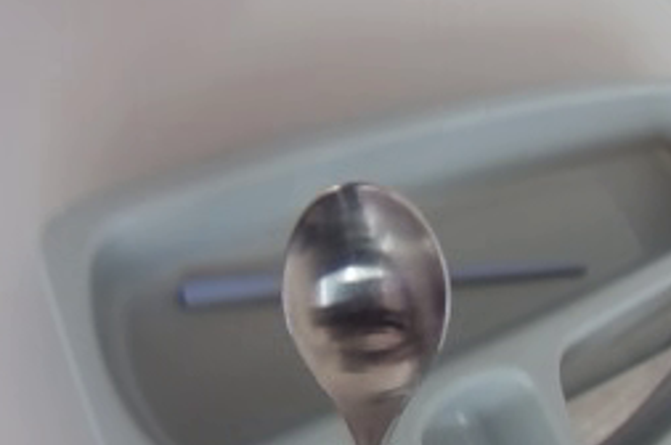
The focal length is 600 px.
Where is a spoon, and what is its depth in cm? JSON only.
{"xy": [362, 263], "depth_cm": 9.1}
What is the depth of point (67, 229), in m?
0.152
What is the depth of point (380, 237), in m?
0.091
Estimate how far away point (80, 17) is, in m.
0.218
